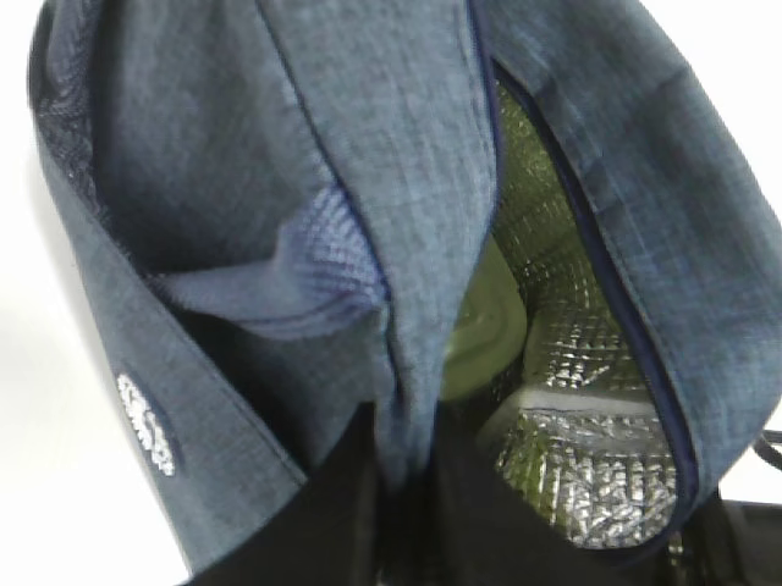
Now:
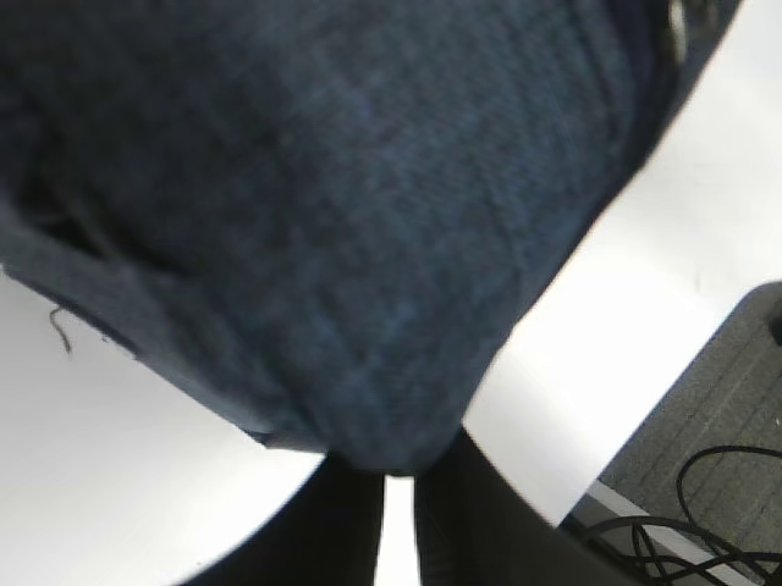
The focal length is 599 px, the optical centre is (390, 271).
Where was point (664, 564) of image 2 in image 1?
out of view
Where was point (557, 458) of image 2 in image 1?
out of view
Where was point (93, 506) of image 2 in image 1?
out of view
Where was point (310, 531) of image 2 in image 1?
on the gripper
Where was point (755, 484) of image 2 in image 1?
out of view
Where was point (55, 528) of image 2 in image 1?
out of view
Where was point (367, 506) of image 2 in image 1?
on the gripper
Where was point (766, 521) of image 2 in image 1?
out of view
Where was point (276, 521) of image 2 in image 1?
on the gripper
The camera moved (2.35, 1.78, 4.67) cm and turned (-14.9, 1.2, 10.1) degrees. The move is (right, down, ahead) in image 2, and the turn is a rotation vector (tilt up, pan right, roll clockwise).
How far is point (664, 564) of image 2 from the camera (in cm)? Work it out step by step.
In image 1: out of view, so can't triangulate
Depth by eye ≈ 44.5 cm
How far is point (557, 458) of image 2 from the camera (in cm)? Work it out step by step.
In image 1: out of view, so can't triangulate
Depth by eye ≈ 28.4 cm
